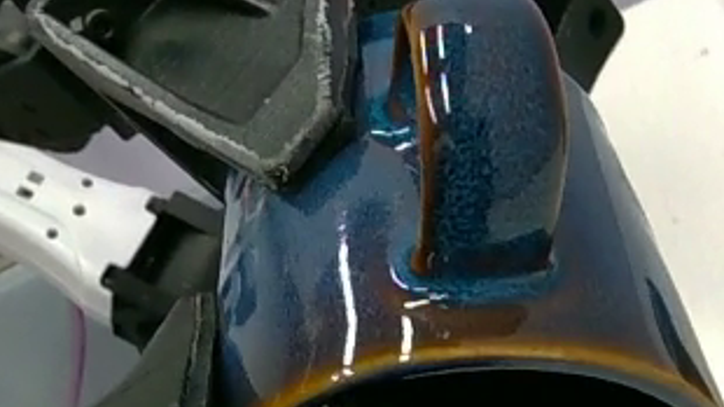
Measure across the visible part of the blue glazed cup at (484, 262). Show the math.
True span ≈ 5.6 cm
Edge pixels: (223, 317), (648, 228)
Span in the image = √((648 − 223)² + (317 − 228)²) = 434 px
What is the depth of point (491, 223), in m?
0.103
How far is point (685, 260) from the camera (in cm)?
45.2
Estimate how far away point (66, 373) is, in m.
0.740
